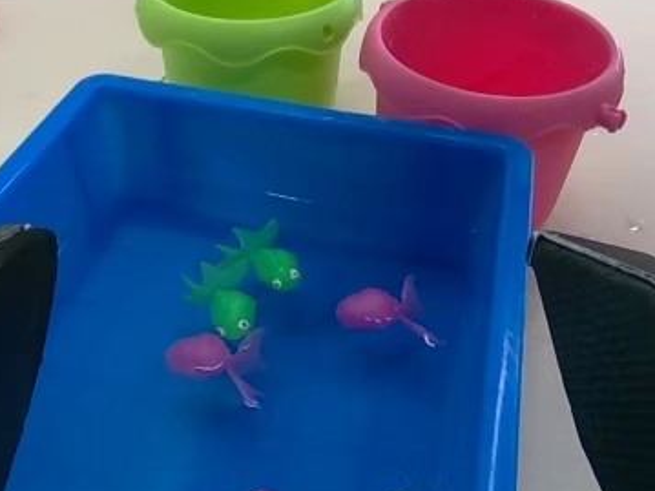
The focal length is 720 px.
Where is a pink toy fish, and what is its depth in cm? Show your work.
Position in the image: (199, 355)
Opposite edges: (168, 365), (255, 368)
Size in the image = √((255 − 168)² + (368 − 365)²) = 87 px
Real size ≈ 3.4 cm
Distance = focal length × real size ÷ size in the image = 720 × 3.4 ÷ 87 = 28.1 cm
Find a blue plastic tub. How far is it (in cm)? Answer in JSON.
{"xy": [382, 435], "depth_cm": 25.4}
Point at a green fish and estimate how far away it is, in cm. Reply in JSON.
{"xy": [276, 267], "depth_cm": 30.5}
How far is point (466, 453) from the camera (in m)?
0.205
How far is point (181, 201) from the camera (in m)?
0.341
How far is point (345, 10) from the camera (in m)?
0.346
